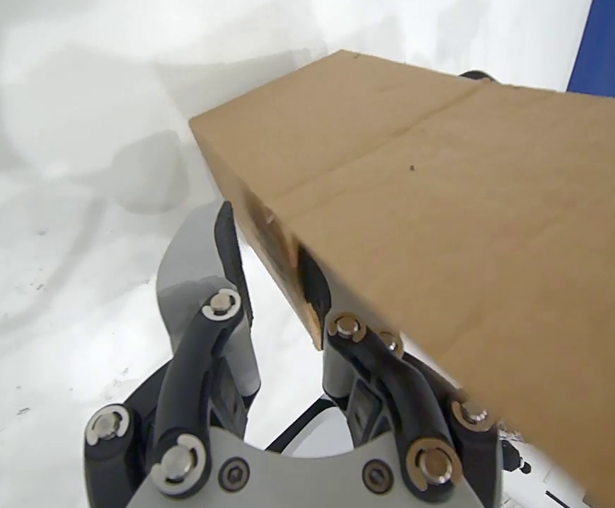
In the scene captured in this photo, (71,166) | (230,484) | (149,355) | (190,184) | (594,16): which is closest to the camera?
(230,484)

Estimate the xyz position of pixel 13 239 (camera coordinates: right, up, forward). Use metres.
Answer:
(-0.104, 0.005, 0.115)

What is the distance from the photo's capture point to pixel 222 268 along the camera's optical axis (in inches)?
3.76

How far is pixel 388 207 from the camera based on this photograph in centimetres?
8.5

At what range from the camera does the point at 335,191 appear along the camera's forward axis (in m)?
0.093

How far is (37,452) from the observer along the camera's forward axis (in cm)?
15.9

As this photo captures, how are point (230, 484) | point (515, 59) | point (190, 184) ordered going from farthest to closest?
point (515, 59) → point (190, 184) → point (230, 484)

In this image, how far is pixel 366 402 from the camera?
8.2 centimetres

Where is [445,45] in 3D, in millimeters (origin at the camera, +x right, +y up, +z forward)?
(99, 149, 233)

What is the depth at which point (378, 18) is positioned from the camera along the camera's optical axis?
0.180m

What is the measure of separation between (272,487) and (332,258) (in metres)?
0.046

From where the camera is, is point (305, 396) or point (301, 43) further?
point (305, 396)

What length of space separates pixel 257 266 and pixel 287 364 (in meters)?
0.114

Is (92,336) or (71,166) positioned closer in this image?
(71,166)

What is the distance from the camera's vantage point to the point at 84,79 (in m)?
0.107

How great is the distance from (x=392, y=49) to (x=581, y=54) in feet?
1.592

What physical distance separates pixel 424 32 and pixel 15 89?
22.3 centimetres

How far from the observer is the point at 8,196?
4.25 inches

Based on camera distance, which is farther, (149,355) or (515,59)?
(515,59)

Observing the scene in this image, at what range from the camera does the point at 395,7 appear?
0.607 feet

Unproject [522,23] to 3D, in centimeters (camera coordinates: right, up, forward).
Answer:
(20.0, 21.3, 29.4)

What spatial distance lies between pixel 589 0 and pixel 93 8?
56.0cm

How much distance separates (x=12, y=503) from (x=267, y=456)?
0.644 feet
